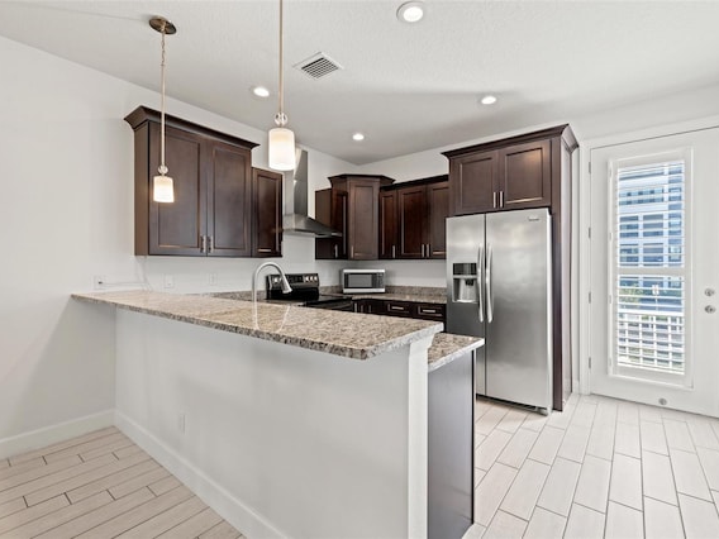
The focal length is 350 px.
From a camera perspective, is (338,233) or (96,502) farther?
(338,233)

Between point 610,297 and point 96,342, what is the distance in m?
4.51

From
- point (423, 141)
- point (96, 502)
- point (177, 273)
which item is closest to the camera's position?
point (96, 502)

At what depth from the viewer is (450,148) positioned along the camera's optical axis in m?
4.37

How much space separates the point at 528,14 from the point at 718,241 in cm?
243

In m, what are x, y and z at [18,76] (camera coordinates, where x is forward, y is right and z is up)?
(2.47, -2.33, 1.32)

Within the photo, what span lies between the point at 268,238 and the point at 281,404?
244cm

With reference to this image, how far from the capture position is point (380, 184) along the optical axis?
15.1 ft

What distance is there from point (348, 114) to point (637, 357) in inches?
140

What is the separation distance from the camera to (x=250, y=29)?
2237 mm

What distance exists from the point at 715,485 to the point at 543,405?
1.11m

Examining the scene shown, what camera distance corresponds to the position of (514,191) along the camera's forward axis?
3.15 meters

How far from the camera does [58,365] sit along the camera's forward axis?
2679mm

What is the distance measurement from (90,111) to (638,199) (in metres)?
4.67

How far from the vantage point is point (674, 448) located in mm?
2342

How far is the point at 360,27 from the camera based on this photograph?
2181 mm

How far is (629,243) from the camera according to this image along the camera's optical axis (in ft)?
10.2

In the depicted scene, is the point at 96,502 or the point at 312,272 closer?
the point at 96,502

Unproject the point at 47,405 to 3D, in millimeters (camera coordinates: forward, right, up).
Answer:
(2620, -2260, -988)

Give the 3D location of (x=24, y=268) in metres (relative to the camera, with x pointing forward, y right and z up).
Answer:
(2.49, -2.30, 0.00)

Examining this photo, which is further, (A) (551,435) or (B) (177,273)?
(B) (177,273)

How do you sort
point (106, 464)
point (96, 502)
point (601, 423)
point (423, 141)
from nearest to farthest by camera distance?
point (96, 502), point (106, 464), point (601, 423), point (423, 141)

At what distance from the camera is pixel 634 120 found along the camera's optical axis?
10.2 feet
